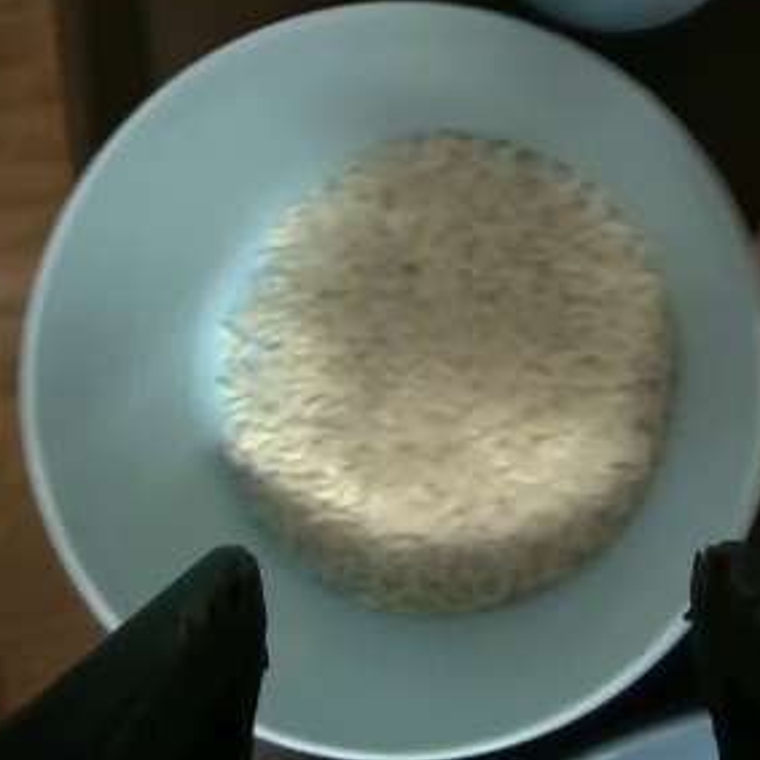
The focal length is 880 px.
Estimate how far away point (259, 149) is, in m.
0.163
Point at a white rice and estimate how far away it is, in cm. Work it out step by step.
Position in the image: (447, 363)
Endpoints: (447, 138), (447, 610)
Size in pixels = 610 - 138 = 472 px
Physical size ≈ 9.4 cm
Distance from the camera = focal length * physical size / size in pixels = 880 * 9.4 / 472 = 17.5 cm
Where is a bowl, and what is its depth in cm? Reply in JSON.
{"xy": [393, 686], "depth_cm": 14.7}
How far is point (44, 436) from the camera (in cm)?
14.1
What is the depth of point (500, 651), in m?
0.154
